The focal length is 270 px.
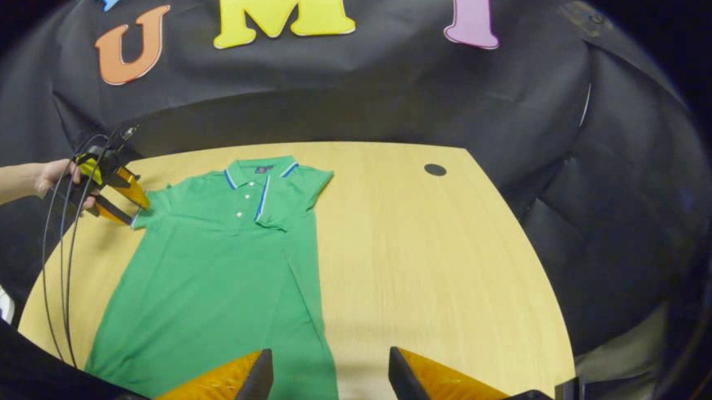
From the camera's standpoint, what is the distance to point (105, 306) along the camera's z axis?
0.820ft

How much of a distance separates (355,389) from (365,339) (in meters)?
0.07

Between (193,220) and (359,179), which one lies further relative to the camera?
(359,179)

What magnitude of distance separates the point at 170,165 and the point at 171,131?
0.13m

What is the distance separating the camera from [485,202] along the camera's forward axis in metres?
0.53

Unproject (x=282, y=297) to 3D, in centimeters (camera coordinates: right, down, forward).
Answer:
(-9.5, 14.5, 31.3)

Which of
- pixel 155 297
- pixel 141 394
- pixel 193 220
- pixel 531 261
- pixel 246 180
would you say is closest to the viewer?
pixel 141 394

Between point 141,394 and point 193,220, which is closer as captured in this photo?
point 141,394

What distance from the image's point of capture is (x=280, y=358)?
242 mm

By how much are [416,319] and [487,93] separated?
0.64 meters

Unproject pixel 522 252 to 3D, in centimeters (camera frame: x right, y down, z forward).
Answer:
(31.0, 9.2, 40.8)

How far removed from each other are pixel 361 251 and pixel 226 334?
0.24 meters

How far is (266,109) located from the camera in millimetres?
638

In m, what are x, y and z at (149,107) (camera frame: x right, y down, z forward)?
(-0.588, -0.352, 0.563)

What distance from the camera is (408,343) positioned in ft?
0.89

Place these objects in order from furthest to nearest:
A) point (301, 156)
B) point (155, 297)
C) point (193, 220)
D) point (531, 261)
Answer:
point (301, 156), point (193, 220), point (531, 261), point (155, 297)

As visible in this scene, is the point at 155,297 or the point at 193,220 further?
the point at 193,220

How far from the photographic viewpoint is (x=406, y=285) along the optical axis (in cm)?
34.5

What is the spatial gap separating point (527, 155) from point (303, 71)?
26.49 inches

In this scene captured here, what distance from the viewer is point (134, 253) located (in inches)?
13.87

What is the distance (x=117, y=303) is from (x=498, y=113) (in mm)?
973

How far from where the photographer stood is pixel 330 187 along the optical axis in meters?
0.54

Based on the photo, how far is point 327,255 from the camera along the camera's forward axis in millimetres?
386
